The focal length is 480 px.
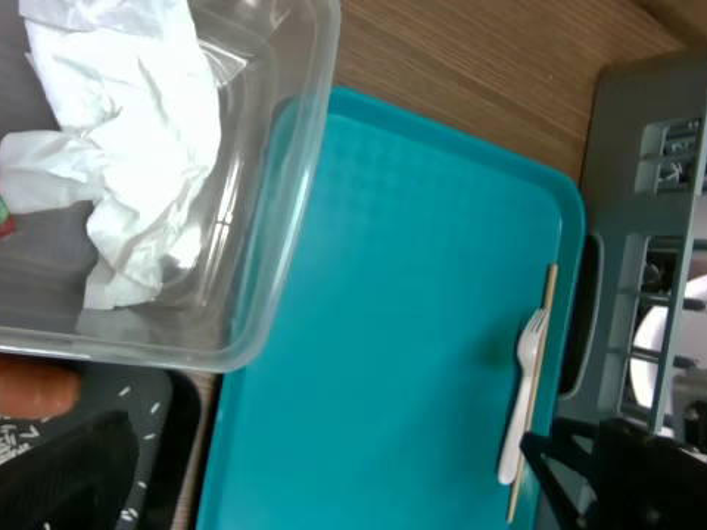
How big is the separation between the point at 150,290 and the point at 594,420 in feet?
1.209

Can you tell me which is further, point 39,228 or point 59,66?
point 39,228

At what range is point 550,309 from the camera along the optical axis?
17.03 inches

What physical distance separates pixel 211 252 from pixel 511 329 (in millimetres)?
266

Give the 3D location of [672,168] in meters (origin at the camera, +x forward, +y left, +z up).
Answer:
(0.382, -0.260, 0.079)

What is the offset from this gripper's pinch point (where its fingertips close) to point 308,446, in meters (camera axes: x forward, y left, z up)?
(0.242, 0.033, -0.094)

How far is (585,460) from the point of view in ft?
0.956

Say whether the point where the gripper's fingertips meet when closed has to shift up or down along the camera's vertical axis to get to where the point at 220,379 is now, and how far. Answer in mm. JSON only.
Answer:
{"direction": "down", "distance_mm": 38}

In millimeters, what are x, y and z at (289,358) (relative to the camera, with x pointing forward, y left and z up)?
(327, 43, -64)

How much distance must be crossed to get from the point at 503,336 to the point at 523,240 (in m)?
0.086

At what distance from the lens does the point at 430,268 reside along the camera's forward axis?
1.234ft

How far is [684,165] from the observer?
0.377 metres

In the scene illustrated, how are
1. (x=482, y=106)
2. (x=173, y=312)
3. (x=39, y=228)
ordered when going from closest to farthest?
(x=39, y=228)
(x=173, y=312)
(x=482, y=106)

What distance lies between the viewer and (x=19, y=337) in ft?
0.573

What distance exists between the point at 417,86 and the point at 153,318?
9.76 inches

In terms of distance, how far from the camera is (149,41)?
239 millimetres

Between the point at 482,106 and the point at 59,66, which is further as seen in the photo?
the point at 482,106

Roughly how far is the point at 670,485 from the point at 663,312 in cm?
37.9

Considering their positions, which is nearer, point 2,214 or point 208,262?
point 2,214

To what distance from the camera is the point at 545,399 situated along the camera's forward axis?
431 millimetres

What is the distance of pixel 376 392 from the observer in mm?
360

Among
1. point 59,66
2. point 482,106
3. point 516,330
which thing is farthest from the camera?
point 516,330

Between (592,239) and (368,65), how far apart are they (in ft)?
0.838

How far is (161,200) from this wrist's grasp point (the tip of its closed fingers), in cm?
20.7

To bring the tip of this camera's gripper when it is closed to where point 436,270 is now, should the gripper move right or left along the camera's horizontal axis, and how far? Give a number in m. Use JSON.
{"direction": "right", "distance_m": 0.065}

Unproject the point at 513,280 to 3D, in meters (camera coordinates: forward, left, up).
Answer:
(0.416, -0.140, -0.014)

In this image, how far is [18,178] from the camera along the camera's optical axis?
0.780 feet
